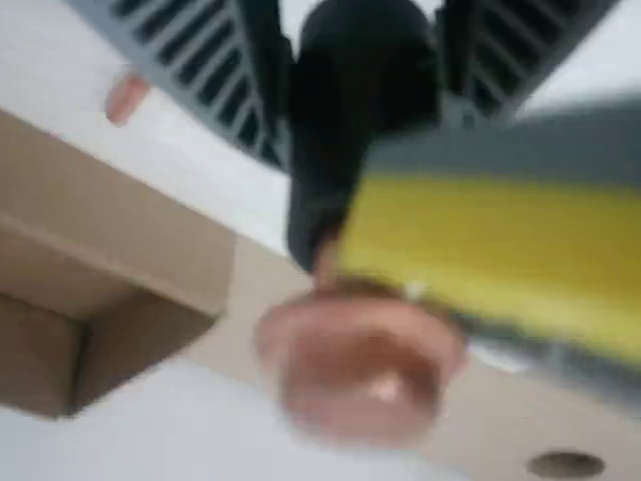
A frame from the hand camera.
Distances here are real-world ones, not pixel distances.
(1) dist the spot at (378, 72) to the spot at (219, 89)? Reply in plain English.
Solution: In the real scene, the spot at (378, 72) and the spot at (219, 89) are separated by 3.4 centimetres, point to point.
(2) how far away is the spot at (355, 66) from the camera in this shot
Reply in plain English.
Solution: The estimated depth of the spot at (355, 66) from the camera is 9.8 centimetres.
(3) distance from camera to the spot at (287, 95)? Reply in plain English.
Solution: The camera is separated from the spot at (287, 95) by 10.3 centimetres.
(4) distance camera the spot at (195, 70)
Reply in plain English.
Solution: The spot at (195, 70) appears at a camera distance of 8.0 centimetres.
